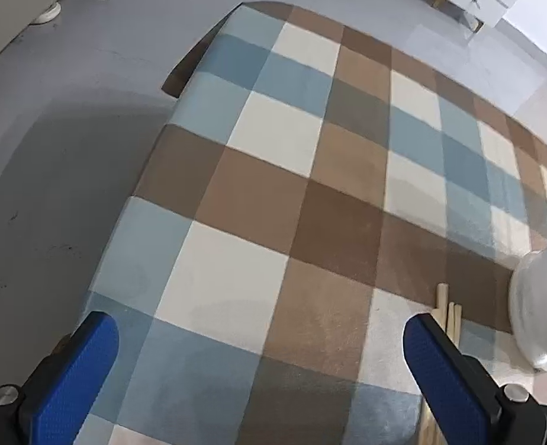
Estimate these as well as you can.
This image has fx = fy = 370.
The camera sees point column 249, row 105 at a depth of 28 centimeters.
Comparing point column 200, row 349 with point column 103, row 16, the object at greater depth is point column 103, row 16.
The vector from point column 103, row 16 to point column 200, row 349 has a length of 92 centimeters.
